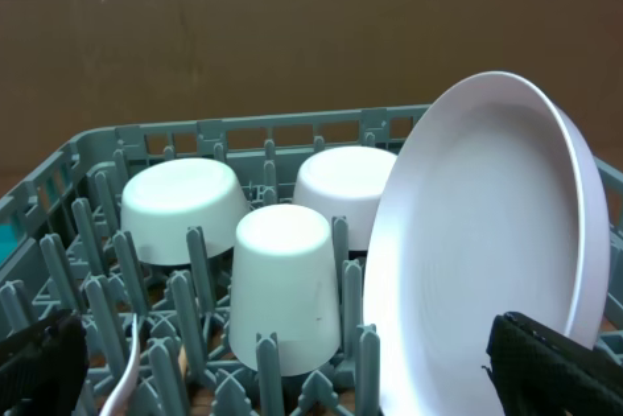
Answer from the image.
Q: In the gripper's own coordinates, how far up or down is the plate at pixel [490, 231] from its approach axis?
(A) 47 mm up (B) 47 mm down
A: B
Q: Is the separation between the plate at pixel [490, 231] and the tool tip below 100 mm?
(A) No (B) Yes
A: A
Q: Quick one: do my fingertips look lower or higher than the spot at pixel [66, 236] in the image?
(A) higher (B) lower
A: B
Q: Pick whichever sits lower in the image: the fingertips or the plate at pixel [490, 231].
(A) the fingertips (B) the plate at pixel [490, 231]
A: A
